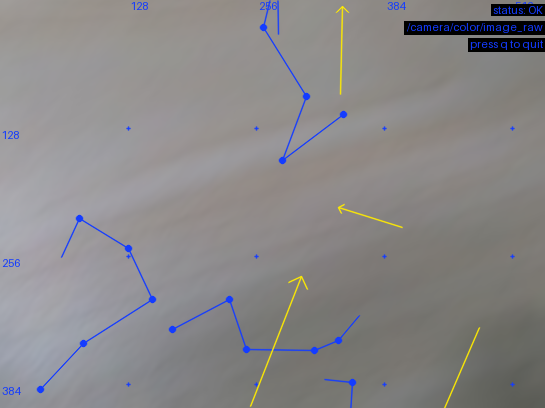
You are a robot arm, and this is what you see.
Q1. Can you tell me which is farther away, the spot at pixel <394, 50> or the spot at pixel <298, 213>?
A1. the spot at pixel <394, 50>

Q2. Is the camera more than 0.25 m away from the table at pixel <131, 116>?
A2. nope

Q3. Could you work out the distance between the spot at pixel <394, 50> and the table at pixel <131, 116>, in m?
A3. 0.048 m

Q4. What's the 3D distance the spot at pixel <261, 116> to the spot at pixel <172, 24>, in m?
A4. 0.026 m

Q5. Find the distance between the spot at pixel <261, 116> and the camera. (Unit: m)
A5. 0.137 m

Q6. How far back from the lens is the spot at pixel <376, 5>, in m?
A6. 0.154 m

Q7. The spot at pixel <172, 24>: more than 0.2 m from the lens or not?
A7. nope

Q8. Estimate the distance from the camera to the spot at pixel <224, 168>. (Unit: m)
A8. 0.131 m

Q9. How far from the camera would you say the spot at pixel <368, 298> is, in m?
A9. 0.121 m

